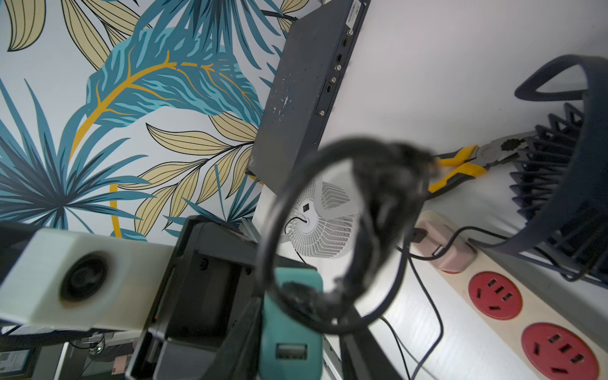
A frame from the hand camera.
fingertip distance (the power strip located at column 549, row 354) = 8.3 inches
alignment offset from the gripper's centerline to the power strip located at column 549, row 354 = right: 7.4 inches, down: 3.5 inches
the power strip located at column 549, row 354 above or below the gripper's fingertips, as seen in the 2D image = below
